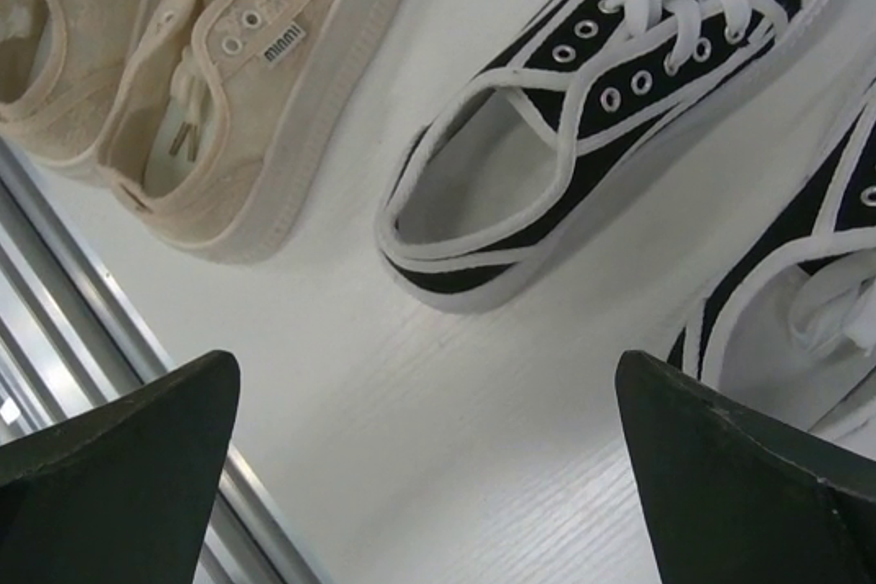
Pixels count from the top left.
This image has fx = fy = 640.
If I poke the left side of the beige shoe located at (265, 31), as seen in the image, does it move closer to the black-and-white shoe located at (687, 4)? yes
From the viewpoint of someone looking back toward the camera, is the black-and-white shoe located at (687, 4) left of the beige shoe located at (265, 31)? yes
